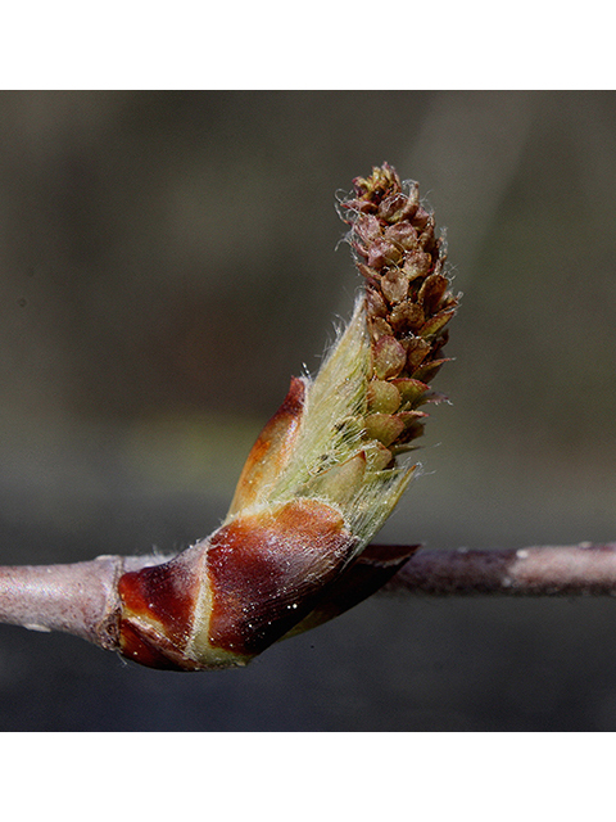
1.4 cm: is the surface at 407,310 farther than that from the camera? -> yes
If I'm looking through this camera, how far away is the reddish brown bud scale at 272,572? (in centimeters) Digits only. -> 3.6
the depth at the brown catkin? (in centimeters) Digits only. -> 3.4
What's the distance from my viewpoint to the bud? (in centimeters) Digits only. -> 3.7
